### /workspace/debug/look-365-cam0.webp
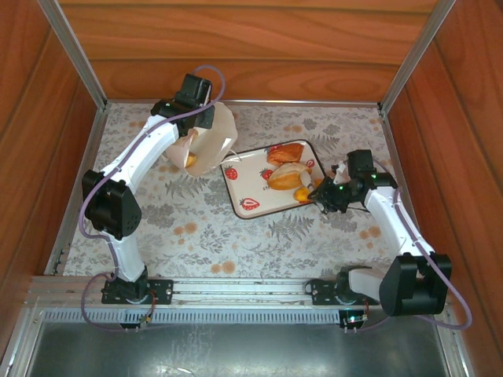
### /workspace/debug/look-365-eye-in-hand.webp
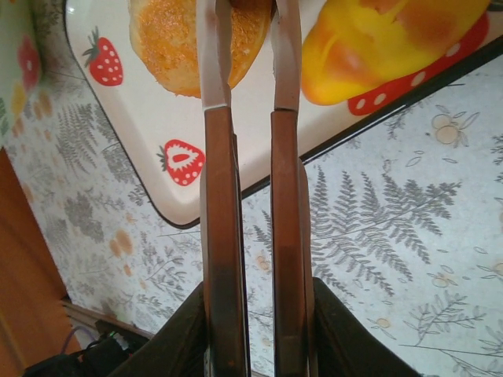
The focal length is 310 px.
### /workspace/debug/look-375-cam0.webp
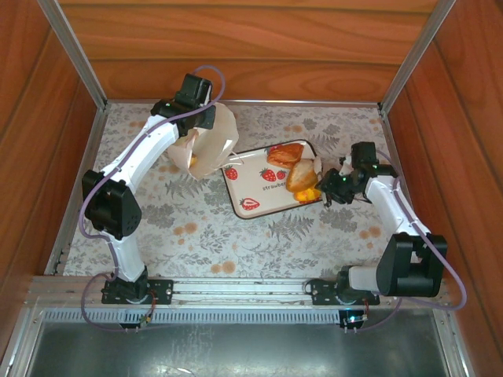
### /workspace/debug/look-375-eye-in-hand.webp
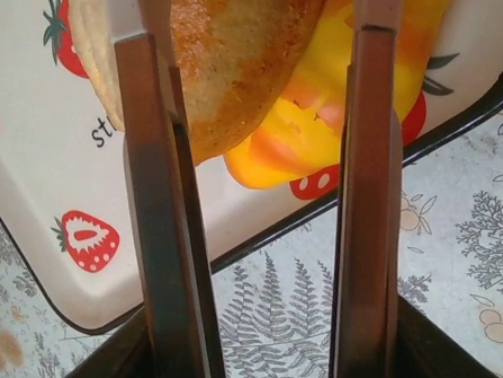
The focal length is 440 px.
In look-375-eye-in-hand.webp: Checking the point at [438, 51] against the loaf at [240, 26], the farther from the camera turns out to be the point at [438, 51].
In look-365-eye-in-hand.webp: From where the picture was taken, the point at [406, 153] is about 0.175 m away.
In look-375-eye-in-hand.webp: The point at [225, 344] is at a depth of 0.273 m.
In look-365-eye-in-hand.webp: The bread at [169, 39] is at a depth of 0.129 m.
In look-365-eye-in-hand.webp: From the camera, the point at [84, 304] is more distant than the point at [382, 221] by 0.465 m.
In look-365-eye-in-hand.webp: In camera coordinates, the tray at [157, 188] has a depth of 0.321 m.
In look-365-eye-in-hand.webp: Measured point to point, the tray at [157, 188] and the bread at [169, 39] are 0.212 m apart.
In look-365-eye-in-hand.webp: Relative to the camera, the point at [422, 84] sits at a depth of 0.147 m.
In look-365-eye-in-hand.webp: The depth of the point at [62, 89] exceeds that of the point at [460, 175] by 0.243 m.
